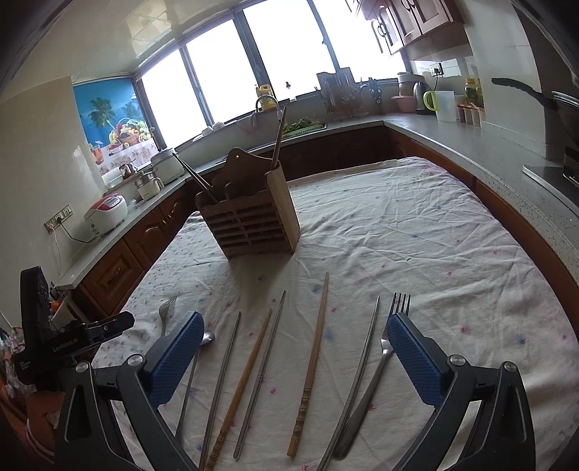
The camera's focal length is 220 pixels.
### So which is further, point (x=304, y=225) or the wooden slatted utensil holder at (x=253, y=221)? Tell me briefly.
I'd go with point (x=304, y=225).

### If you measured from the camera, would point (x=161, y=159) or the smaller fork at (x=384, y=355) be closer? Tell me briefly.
The smaller fork at (x=384, y=355) is nearer.

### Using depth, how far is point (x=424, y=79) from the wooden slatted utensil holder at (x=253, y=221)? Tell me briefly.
~66.4 in

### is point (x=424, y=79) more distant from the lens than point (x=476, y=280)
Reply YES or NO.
YES

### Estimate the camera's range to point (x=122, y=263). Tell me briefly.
36.2 in, roughly.

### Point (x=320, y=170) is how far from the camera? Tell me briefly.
52.5 in or so.

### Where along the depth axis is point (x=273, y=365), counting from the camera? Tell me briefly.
Close to 8.5 in.

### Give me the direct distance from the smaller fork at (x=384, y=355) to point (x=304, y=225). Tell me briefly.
They're about 11.6 in apart.

